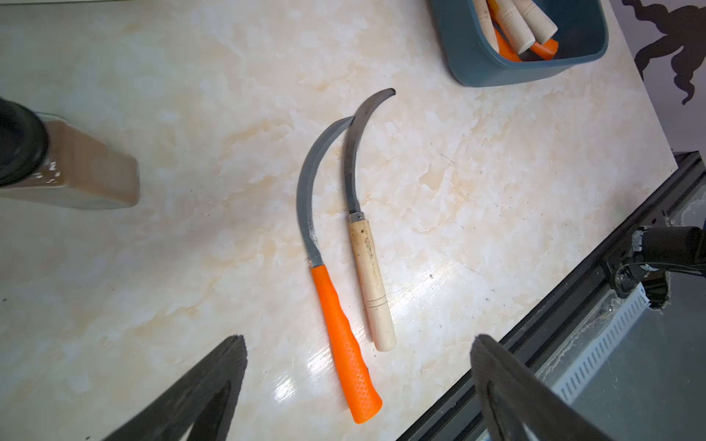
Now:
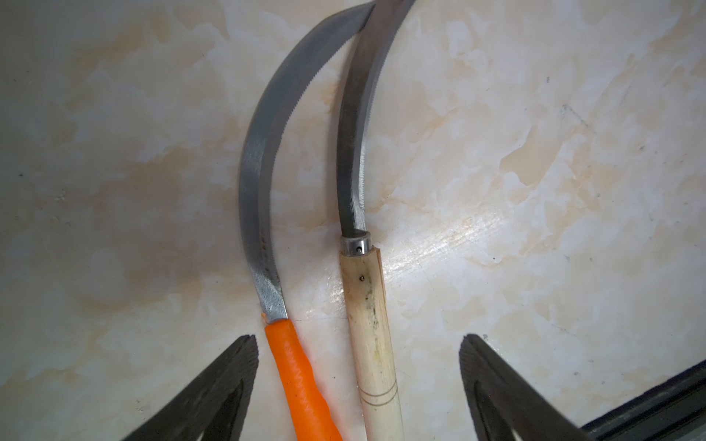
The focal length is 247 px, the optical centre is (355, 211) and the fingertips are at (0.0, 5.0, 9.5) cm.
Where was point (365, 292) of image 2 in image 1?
[364, 238]
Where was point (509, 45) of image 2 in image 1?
[412, 130]
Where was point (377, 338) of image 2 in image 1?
[373, 264]
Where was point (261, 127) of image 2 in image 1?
[308, 165]
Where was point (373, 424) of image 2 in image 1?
[375, 319]
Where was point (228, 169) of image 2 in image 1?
[292, 185]
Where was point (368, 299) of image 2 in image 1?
[366, 242]
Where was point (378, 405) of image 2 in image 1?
[377, 305]
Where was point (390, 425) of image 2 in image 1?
[385, 318]
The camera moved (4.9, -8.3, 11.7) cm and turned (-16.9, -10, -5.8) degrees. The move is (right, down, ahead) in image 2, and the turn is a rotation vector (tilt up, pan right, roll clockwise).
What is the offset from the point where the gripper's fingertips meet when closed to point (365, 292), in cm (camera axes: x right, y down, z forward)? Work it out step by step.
Match in image 1: (364, 238)
Lens distortion: small
With the camera's turn undone = (364, 238) rotated by (16.9, 10, 5.8) degrees = (409, 167)
Shift in y = 167 - 292 = -125 px
Pixels from centre = 167 - 211 = -44 px
Depth = (focal length · move down - pixels from centre · move ahead) / shift = (247 · (-8.3) - (-44) · 11.7) / (-125) = (-2050.1 - (-514.8)) / (-125) = -1535.3 / (-125) = 12.3 cm
Right of the camera ≈ 0.5 cm
Down from the camera ≈ 3.8 cm
Offset = (right, down, depth) - fingertips = (0.5, 3.8, 12.3) - (0.0, 5.0, 9.5) = (0.5, -1.2, 2.8) cm
Would closing now pinch that exact spot? no
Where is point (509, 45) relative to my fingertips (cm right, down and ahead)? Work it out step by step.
Match in image 1: (412, 130)
Lens distortion: small, but non-square pixels can throw off triangulation
Depth by eye ≈ 13.4 cm
Right of the camera ≈ 8.4 cm
Down from the camera ≈ -8.5 cm
Offset = (right, down, depth) - fingertips = (8.4, -8.5, 13.4) - (0.0, 5.0, 9.5) = (8.4, -13.5, 3.9) cm
Would closing now pinch that exact spot? no
